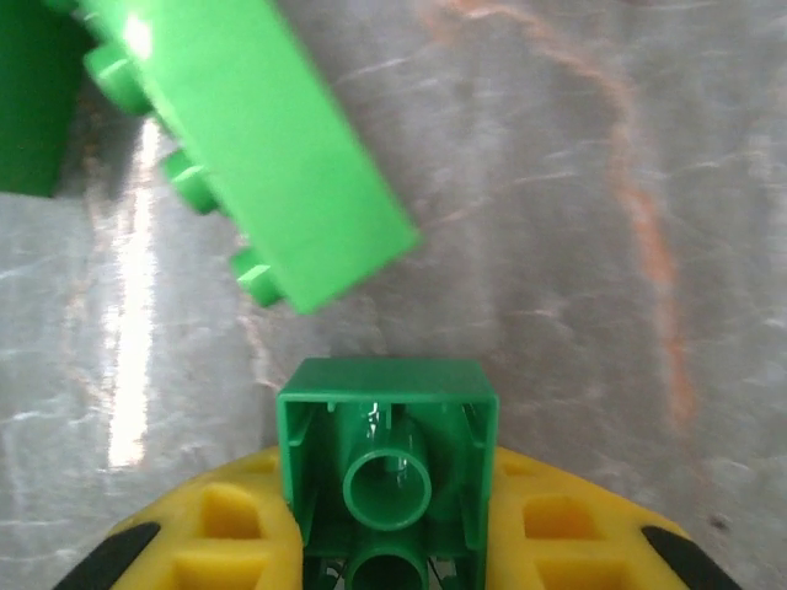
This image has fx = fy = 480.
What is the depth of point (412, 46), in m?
0.091
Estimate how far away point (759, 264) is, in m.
0.106
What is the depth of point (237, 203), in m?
0.060
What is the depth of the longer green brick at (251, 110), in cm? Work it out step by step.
True size ~ 2.3 cm
Endpoints: (167, 163), (315, 70)
Size in pixels = sqrt((315 - 167)**2 + (163 - 70)**2) = 175 px
Distance = focal length * true size / size in pixels = 480 * 2.3 / 175 = 6.3 cm
